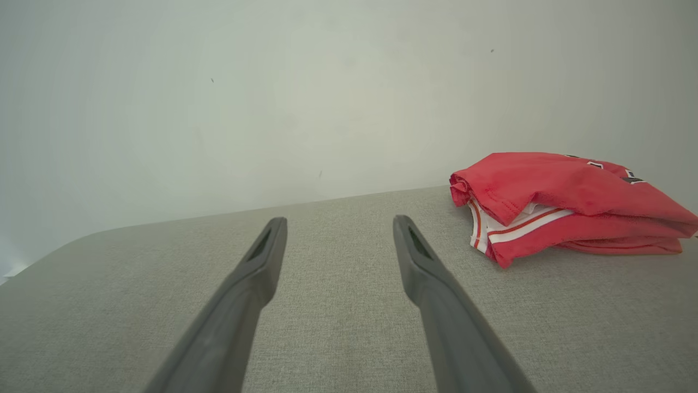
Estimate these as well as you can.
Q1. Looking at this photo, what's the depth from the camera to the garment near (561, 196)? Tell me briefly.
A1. Depth: 246 millimetres.

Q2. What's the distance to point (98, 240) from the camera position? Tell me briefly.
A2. About 513 millimetres.

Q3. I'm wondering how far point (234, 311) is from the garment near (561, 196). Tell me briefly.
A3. Just about 294 millimetres.

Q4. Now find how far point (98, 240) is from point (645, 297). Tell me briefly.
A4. Just about 806 millimetres.

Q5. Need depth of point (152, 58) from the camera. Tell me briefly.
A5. Its depth is about 558 millimetres.

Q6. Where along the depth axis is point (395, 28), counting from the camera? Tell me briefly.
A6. It's 507 millimetres away.

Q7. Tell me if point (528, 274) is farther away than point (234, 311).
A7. yes

